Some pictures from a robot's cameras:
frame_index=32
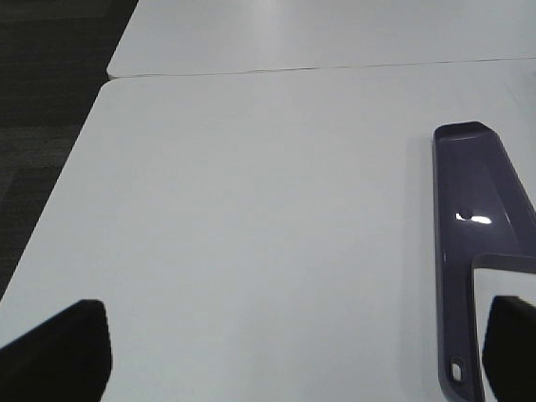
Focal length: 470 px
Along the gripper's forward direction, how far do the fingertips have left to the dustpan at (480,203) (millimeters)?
around 341 mm
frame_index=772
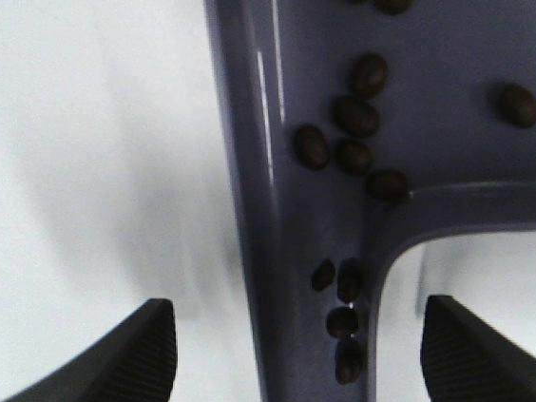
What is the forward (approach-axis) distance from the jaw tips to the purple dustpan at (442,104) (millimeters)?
around 17 mm
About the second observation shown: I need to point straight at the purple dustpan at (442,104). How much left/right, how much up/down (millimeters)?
right 36 mm, then up 55 mm
